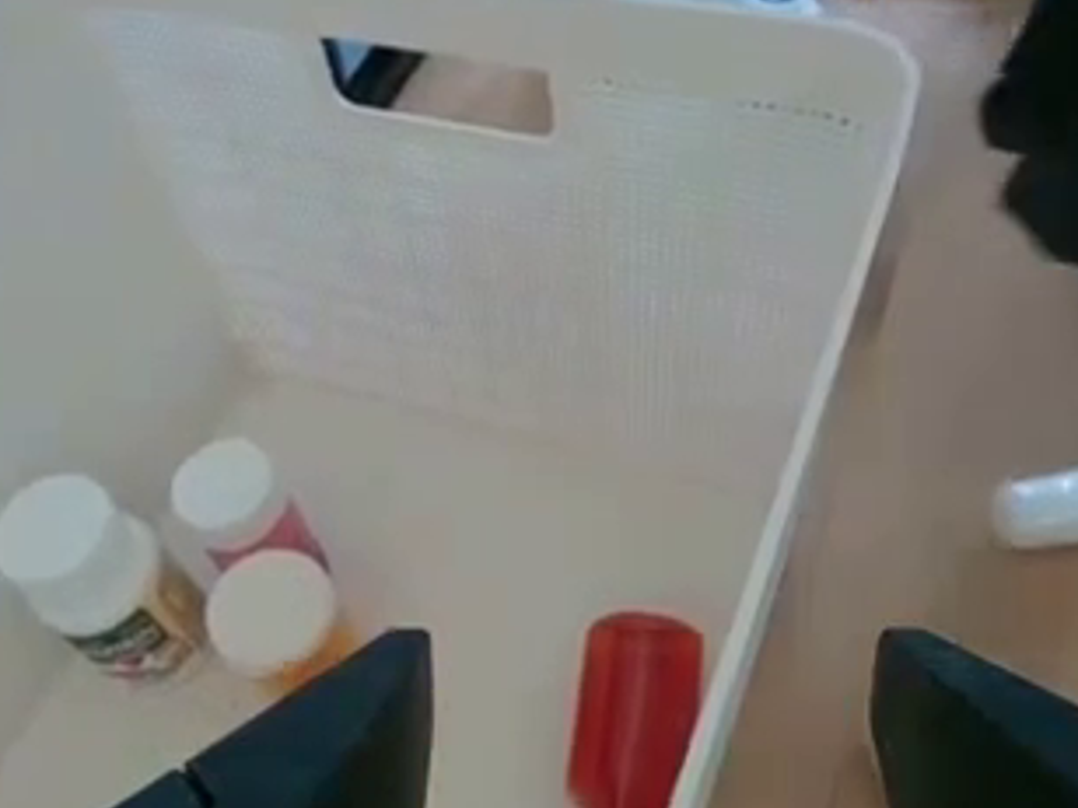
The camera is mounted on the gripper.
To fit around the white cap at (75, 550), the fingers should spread 5.8 cm.
